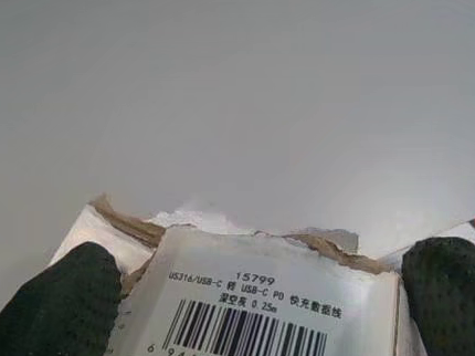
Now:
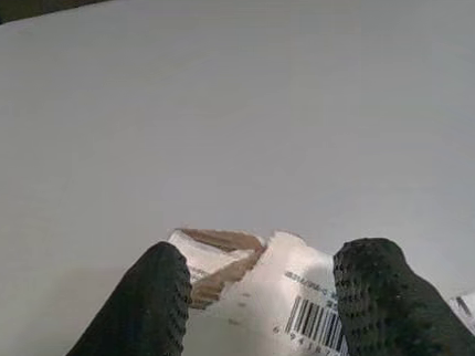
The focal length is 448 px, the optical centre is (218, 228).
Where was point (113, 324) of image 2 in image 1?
on the gripper
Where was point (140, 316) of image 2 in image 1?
on the gripper
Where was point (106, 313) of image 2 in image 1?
on the gripper
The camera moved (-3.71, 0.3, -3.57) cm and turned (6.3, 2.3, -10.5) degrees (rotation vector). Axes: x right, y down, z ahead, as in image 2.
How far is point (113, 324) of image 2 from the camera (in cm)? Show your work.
Same point in image 1: it moves with the camera, so can't triangulate
Estimated depth ≈ 7.1 cm
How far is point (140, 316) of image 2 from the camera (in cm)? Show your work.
Same point in image 1: it moves with the camera, so can't triangulate
Estimated depth ≈ 7.2 cm
